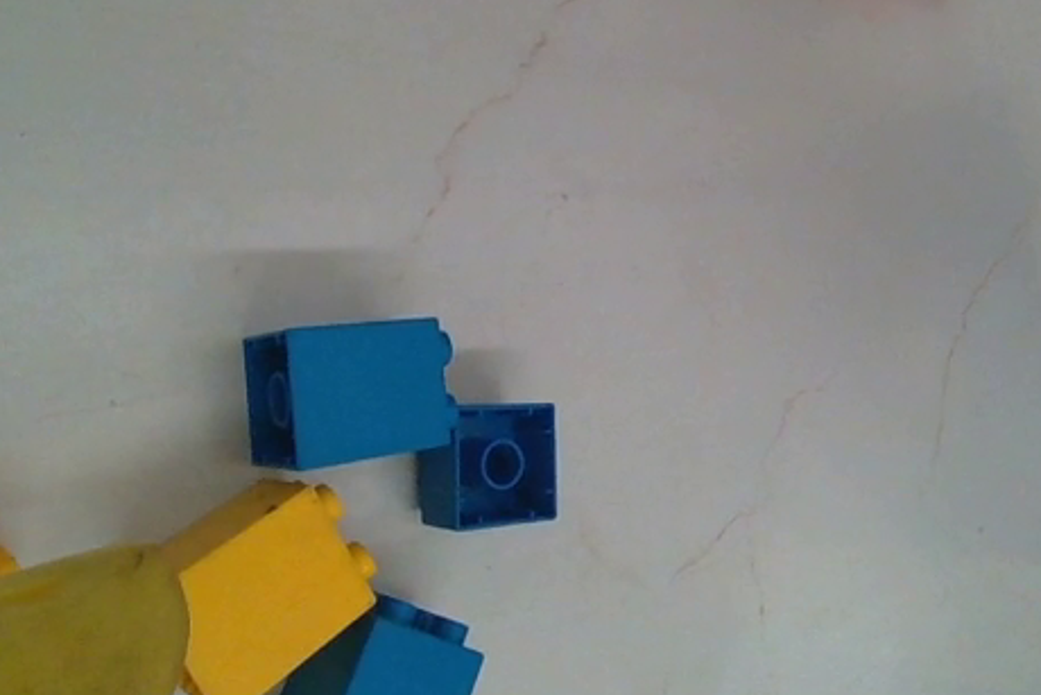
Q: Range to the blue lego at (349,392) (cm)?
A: About 20.4 centimetres from the camera.
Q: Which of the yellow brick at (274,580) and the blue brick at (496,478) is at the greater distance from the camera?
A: The blue brick is further.
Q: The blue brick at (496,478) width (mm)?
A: Around 37 millimetres, I'd say.
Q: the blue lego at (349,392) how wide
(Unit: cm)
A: Approximately 3.0 centimetres.
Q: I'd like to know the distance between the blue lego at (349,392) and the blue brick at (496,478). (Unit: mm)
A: It's about 54 millimetres.
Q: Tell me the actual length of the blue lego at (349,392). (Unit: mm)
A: I make the blue lego at (349,392) about 47 millimetres.
